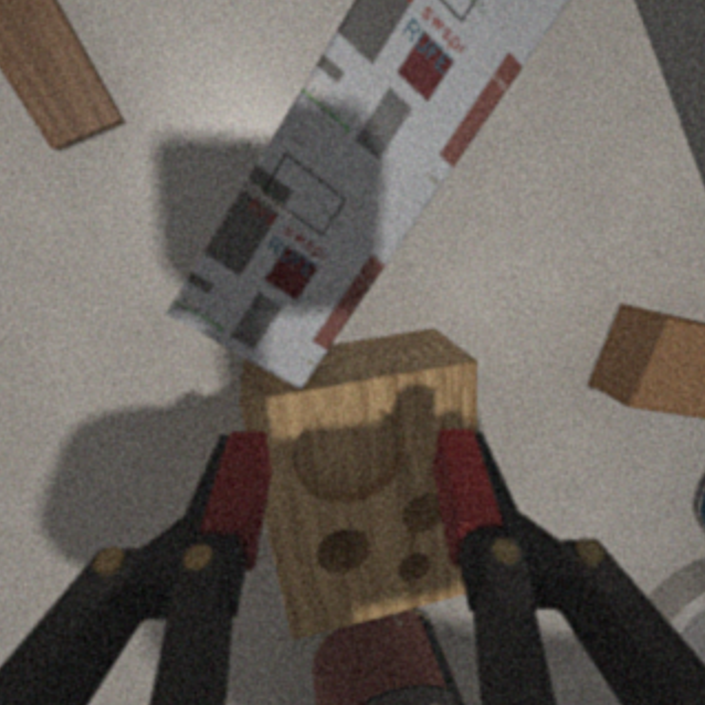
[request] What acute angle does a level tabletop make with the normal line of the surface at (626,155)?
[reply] 90°.
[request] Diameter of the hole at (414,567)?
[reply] 0.013 meters.
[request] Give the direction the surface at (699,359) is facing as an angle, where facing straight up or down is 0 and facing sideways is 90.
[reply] 0°.
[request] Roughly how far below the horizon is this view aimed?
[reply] 68°.
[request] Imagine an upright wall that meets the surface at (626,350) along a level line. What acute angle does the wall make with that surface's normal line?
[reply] 90°.
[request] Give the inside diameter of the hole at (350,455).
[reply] 0.037 meters.
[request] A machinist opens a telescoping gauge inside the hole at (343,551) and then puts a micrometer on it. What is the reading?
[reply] 0.019 meters.
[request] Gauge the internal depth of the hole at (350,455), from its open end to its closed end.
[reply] 0.006 meters.
